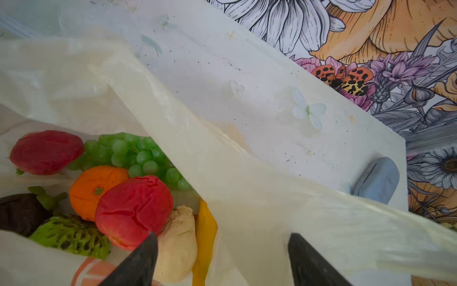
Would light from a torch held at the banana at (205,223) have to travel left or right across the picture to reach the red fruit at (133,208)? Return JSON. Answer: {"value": "left"}
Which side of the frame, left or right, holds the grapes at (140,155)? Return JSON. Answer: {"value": "left"}
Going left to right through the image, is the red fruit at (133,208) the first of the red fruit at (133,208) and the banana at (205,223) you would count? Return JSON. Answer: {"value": "yes"}
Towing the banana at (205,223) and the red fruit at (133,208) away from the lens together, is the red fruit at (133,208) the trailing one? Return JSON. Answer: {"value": "yes"}
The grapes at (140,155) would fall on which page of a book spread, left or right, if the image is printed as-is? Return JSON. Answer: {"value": "left"}
